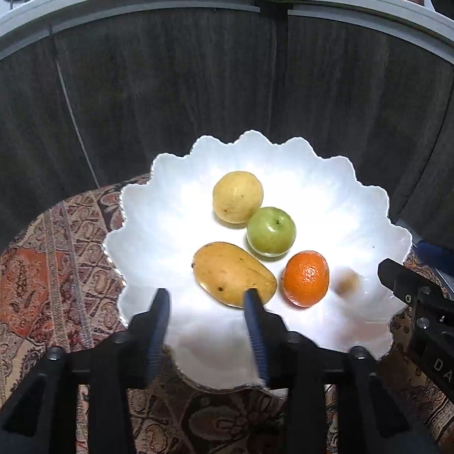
**Question:** what is distance of the patterned cloth at (52,290) to the camera
**Answer:** 21.3cm.

**Question:** is the green apple at (270,227) over 2cm wide
**Answer:** Yes.

**Question:** Does the yellow fruit at (239,190) or the orange at (305,279) sit farther from the camera?
**Answer:** The yellow fruit.

